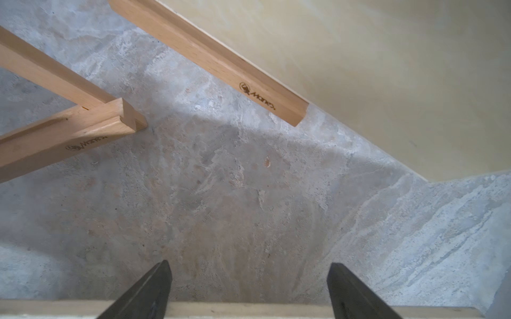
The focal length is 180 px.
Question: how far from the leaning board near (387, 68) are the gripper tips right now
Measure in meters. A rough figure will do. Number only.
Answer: 0.14

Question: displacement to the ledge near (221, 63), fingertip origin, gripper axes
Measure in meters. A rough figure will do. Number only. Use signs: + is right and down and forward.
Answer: [-0.02, -0.09, 0.11]

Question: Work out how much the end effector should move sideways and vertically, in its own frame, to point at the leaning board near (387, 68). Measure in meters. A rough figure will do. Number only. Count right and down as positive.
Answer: [0.08, -0.09]

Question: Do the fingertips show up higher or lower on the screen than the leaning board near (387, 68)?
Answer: lower

